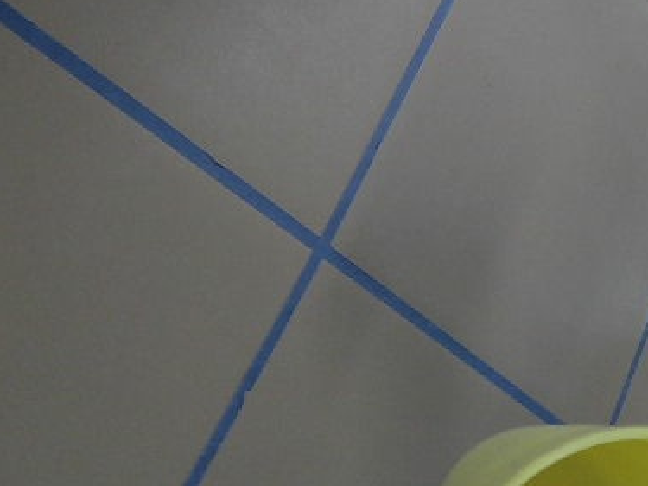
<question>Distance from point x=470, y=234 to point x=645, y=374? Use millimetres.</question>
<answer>299 mm.</answer>
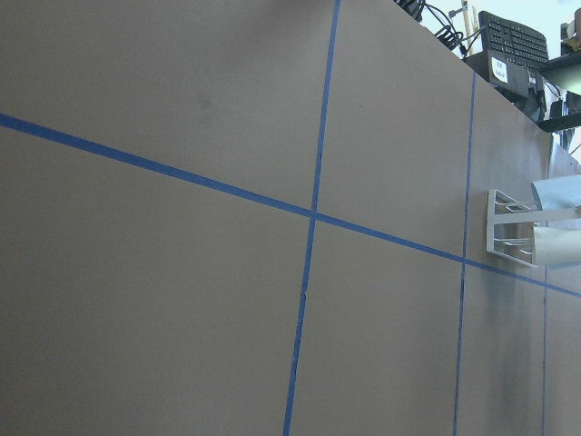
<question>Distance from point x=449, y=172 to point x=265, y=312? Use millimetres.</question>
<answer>482 mm.</answer>
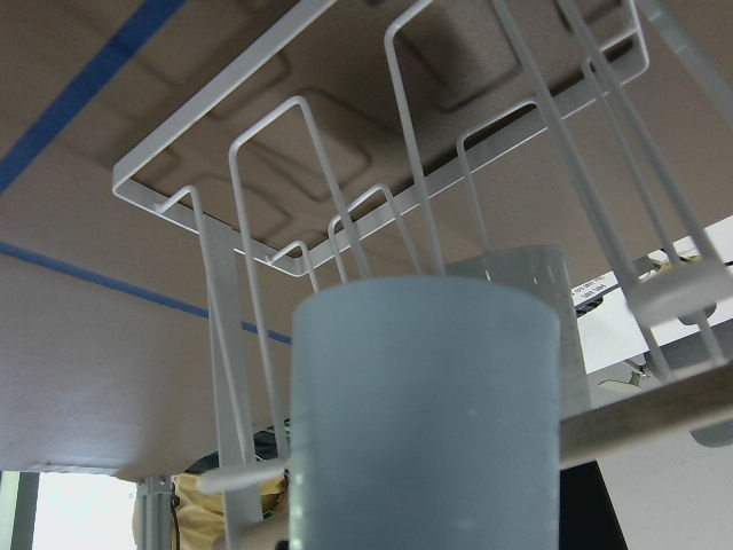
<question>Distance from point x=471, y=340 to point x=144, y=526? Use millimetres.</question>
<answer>711 mm.</answer>
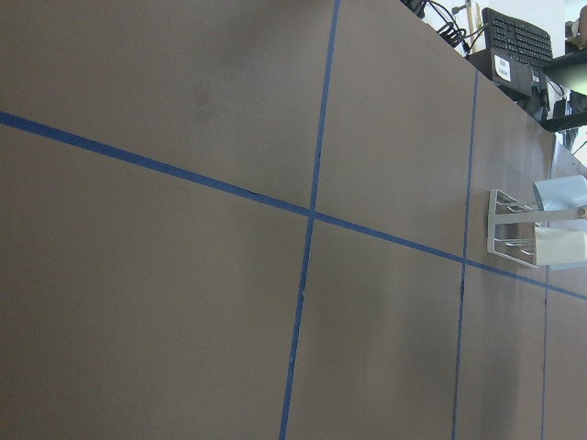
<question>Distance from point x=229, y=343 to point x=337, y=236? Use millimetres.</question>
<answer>211 mm.</answer>
